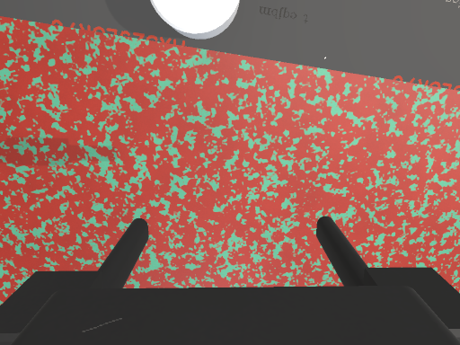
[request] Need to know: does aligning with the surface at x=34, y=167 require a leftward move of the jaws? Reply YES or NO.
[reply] YES.
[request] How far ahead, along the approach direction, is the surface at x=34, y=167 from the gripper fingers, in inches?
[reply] Roughly 4.4 in ahead of the tips.
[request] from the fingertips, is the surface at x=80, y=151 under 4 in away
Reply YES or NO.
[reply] NO.
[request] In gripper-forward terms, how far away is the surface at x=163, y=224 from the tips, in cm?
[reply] I'd say 11.5 cm.
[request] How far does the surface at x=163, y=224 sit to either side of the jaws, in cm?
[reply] Looks like 5.2 cm to the left.
